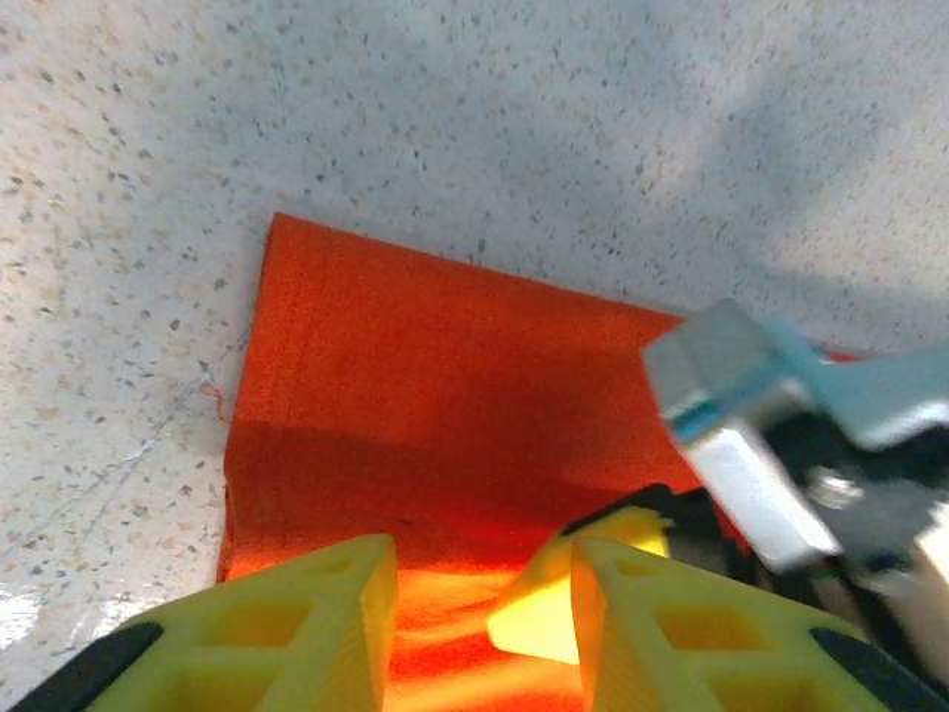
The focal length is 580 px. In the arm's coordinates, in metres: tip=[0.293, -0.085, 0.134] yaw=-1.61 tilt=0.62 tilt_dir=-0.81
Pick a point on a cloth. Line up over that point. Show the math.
Cloth: pixel (460, 408)
Spot straight below the gripper: (332, 443)
Error right in the picture ≈ 0.049 m
Error up in the picture ≈ 0.009 m
Picture right, in the arm's axes = (cos(yaw), sin(yaw)) = (cos(-1.61), sin(-1.61)) = (-0.039, -0.999)
Picture up, in the arm's axes = (-sin(yaw), cos(yaw)) = (0.999, -0.039)
Move = error right × picture right + error up × picture up = 0.049 × (-0.039, -0.999) + 0.009 × (0.999, -0.039) = (0.007, -0.049) m
Target = tip + move = (0.293, -0.085) + (0.007, -0.049) = (0.300, -0.134) m
Length of the move = √(0.007² + (-0.049)²) = 0.049 m
Lined up before the move (within 0.02 m)? 0.049 ≥ 0.02, so no
